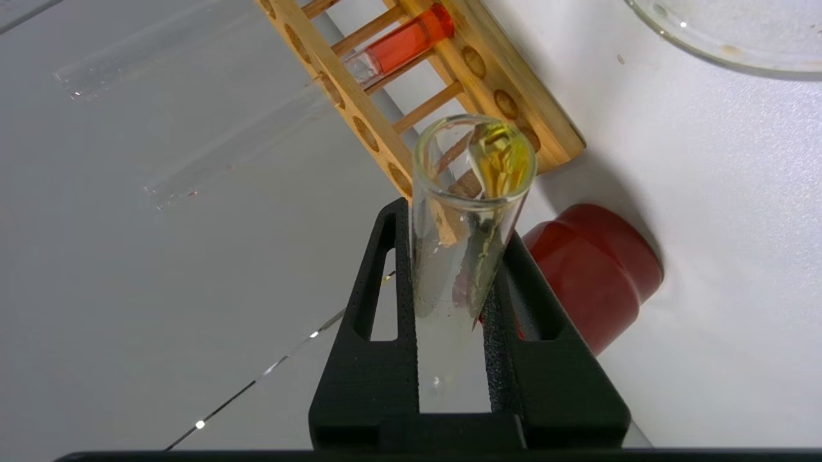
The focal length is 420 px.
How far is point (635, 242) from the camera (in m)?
0.221
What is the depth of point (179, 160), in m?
0.404
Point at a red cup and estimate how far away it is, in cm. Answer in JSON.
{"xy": [594, 257], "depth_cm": 21.8}
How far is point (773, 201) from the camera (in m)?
0.148
